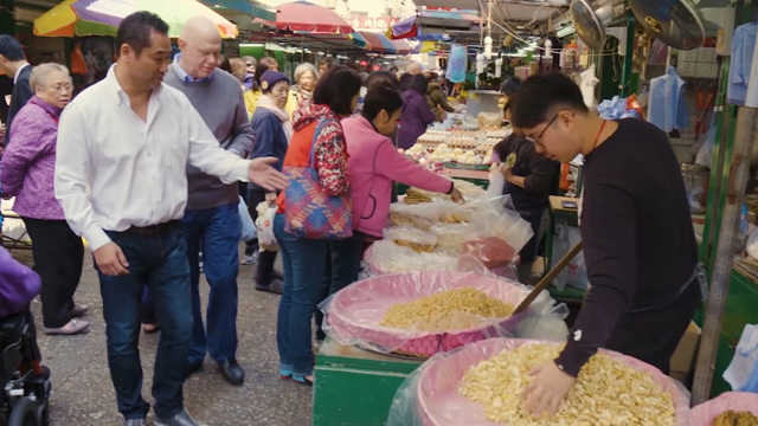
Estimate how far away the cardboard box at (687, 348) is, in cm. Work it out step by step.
Edges: (695, 322), (676, 379)
True size ≈ 32.7 cm
Apparent size = √((695 - 676)² + (379 - 322)²) = 60 px
Focal length ≈ 670 px
Distance from the camera = focal length · true size / apparent size = 670 · 32.7 / 60 = 365.2 cm
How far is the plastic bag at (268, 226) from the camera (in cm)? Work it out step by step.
Edges: (265, 201), (268, 250)
True size ≈ 39.9 cm
Apparent size = √((268 - 265)² + (250 - 201)²) = 49 px
Distance from the camera = focal length · true size / apparent size = 670 · 39.9 / 49 = 545.6 cm
